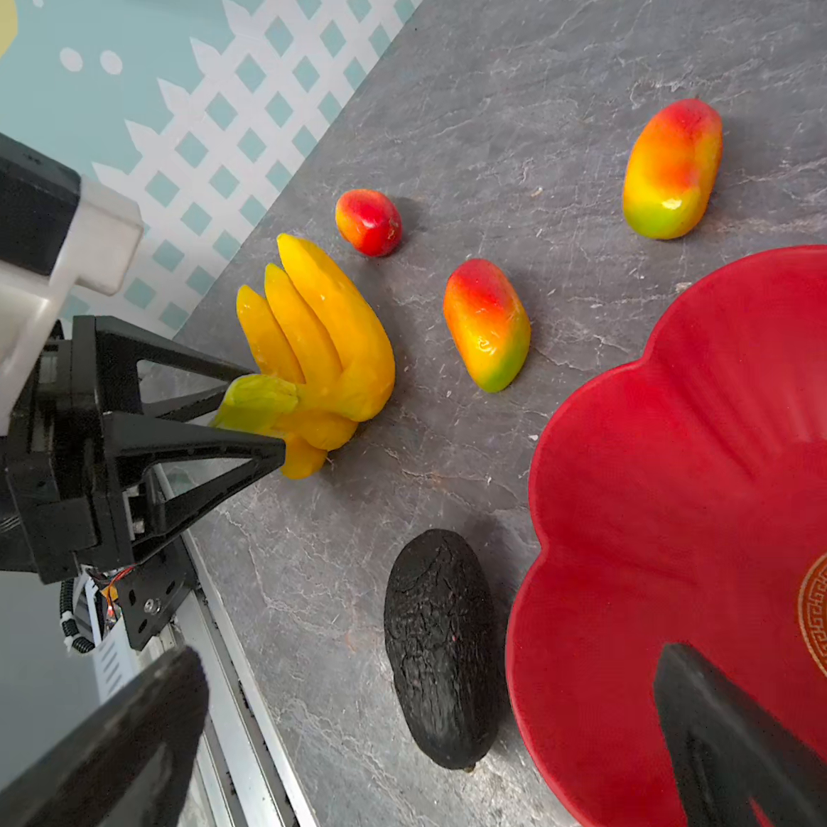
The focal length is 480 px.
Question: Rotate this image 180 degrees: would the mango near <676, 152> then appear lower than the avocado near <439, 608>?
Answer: Yes.

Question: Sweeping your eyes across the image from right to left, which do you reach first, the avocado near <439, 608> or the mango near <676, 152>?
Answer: The mango.

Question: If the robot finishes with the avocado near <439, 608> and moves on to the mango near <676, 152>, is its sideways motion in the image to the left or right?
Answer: Right.

